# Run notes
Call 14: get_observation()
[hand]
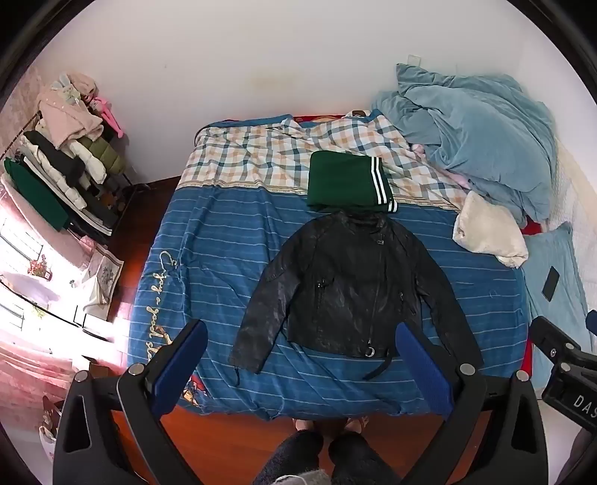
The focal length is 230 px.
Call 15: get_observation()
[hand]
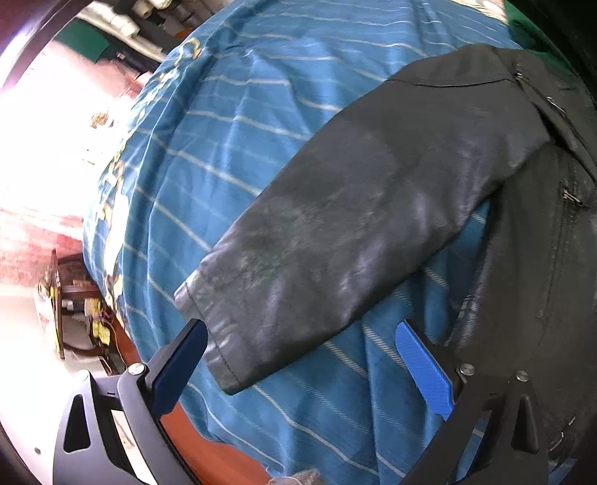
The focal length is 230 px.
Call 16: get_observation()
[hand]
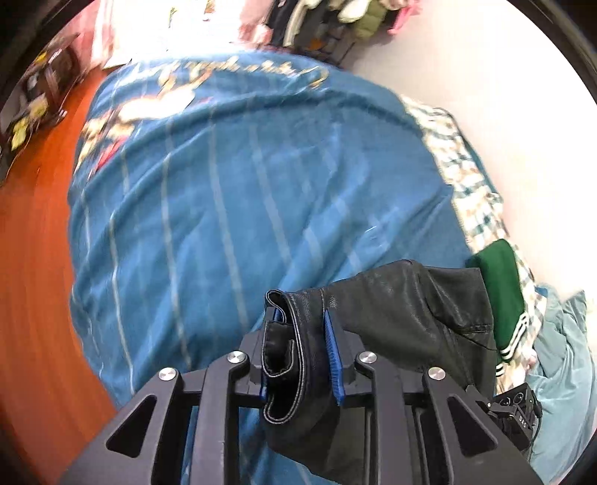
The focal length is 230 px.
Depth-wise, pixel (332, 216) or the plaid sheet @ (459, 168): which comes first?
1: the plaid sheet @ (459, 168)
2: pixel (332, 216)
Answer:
2: pixel (332, 216)
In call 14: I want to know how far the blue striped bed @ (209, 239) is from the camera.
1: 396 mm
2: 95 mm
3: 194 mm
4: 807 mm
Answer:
4: 807 mm
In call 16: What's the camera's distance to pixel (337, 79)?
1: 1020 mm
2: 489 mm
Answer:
2: 489 mm
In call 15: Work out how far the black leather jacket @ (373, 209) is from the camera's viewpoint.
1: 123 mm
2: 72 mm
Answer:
1: 123 mm
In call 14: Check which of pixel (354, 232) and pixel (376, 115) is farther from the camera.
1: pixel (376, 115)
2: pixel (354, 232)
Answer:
1: pixel (376, 115)
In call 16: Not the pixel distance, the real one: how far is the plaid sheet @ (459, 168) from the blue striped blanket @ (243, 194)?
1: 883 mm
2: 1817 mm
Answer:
1: 883 mm
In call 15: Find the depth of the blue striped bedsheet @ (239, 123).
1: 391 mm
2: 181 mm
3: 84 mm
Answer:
2: 181 mm
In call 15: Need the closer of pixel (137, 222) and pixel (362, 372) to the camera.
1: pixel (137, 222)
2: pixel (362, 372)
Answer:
2: pixel (362, 372)
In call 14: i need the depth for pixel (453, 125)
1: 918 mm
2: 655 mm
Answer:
2: 655 mm
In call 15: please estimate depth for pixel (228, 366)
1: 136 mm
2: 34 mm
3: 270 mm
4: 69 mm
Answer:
1: 136 mm
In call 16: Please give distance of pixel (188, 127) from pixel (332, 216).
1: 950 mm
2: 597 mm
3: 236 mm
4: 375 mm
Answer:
3: 236 mm
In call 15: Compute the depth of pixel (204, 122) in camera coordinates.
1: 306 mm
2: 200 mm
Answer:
2: 200 mm
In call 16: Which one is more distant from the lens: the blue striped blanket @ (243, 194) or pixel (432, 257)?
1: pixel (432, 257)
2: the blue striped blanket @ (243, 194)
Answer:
1: pixel (432, 257)
